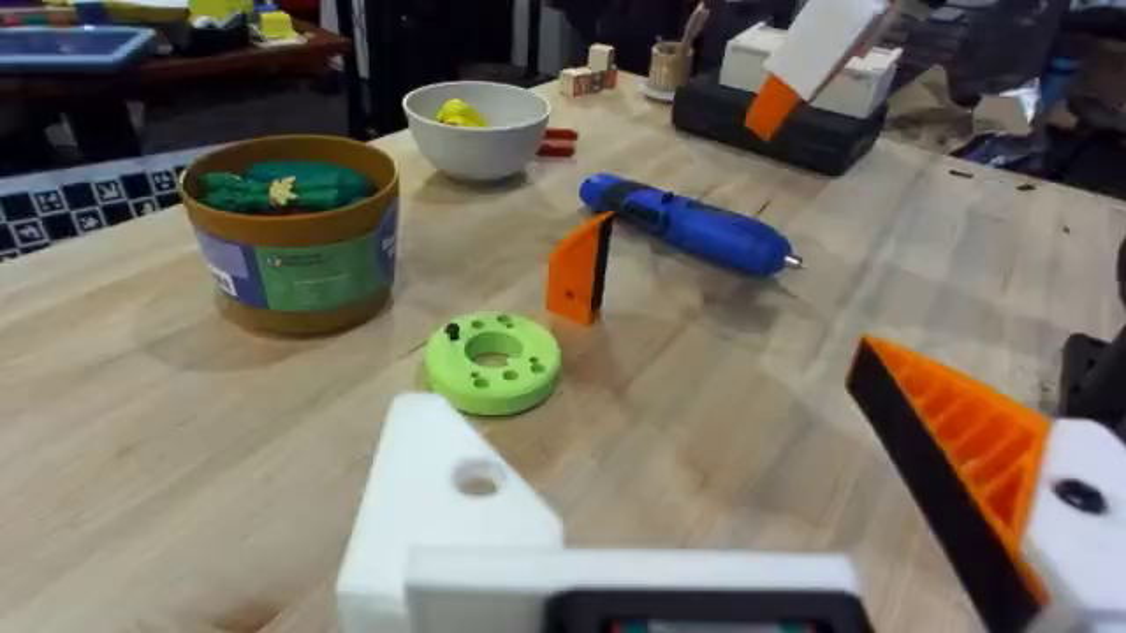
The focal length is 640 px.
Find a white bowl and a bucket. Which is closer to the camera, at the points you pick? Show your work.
White bowl: at (475, 152), depth ≈ 61.7 cm
Bucket: at (303, 266), depth ≈ 40.7 cm
Depths: 40.7 < 61.7
Closer: bucket
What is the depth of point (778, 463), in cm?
38.6
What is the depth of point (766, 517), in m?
0.353
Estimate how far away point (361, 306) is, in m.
0.455
